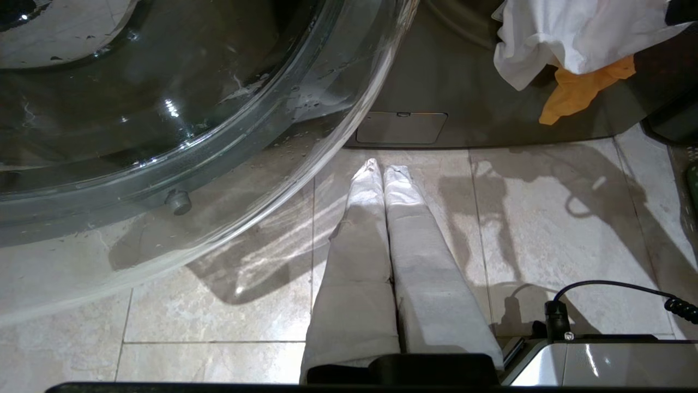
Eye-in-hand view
What is the distance between the yellow-orange garment at pixel (583, 89) and the spot at (577, 198), measured point to point? No need to be exact.
Answer: 31 cm.
Tell me the distance between the camera and the spot at (590, 296). No need to be exact.
Answer: 67 cm.
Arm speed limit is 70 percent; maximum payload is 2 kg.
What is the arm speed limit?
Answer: The arm speed limit is 70 percent.
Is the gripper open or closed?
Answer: The gripper looks closed, with its two fingers close together.
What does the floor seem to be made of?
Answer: Tile
Which one's nearer, the spot at (463, 218) or the yellow-orange garment at pixel (583, 89)?
Answer: The yellow-orange garment at pixel (583, 89).
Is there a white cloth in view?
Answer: Yes, at the top right.
